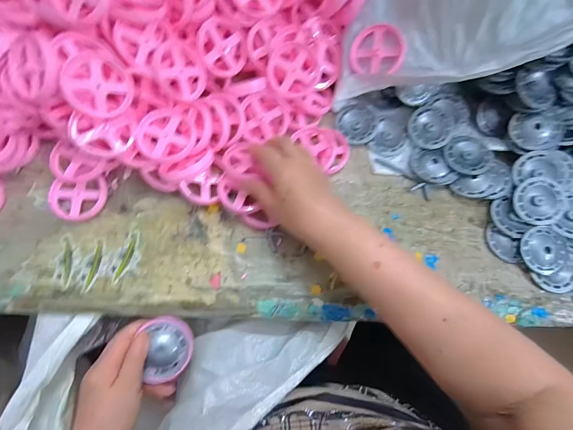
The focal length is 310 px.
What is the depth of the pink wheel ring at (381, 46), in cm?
38.4
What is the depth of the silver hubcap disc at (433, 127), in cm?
40.8
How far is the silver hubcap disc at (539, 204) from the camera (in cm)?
37.2
